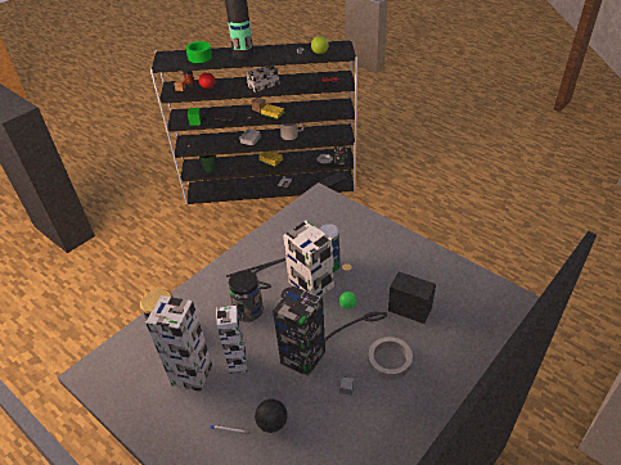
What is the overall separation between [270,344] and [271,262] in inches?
10.28

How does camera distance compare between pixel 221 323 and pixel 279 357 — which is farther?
pixel 279 357

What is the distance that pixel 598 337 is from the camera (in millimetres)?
2183

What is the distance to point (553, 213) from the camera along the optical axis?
272.3 centimetres

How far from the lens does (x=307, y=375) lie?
1251mm

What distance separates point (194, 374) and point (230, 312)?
158 millimetres

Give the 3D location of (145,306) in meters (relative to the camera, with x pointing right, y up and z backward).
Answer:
(-0.369, -0.166, -1.286)

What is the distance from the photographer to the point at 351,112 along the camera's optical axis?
8.643 ft

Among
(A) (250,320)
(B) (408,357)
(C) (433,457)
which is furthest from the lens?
(A) (250,320)

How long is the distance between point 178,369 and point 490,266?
1.69 meters

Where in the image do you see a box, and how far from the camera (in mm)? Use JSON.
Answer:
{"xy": [180, 342], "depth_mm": 1120}

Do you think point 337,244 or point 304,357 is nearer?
point 304,357

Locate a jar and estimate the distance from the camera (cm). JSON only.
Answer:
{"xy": [246, 296], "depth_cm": 130.8}

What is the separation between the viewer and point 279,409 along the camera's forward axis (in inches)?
44.68

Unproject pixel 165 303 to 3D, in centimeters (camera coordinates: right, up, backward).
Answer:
(-28.7, -14.2, -113.2)

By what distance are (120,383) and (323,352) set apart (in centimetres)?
45.6

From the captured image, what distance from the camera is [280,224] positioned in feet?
5.34

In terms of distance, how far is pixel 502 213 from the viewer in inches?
107.87

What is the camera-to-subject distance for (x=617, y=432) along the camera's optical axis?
168.0 cm
